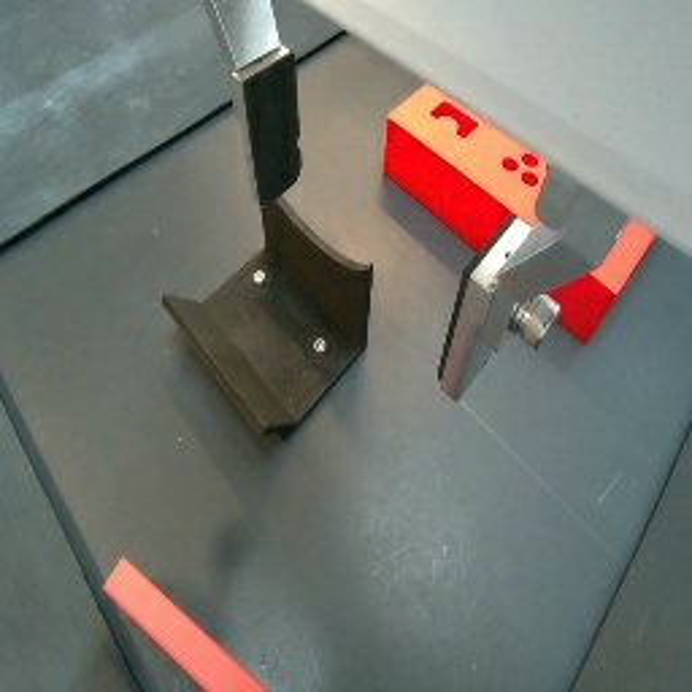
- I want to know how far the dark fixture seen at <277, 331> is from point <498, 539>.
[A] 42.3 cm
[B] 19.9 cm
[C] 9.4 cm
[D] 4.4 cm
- B
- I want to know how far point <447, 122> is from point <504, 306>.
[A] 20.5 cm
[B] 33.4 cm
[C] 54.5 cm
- B
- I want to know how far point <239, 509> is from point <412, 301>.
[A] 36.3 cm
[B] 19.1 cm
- B
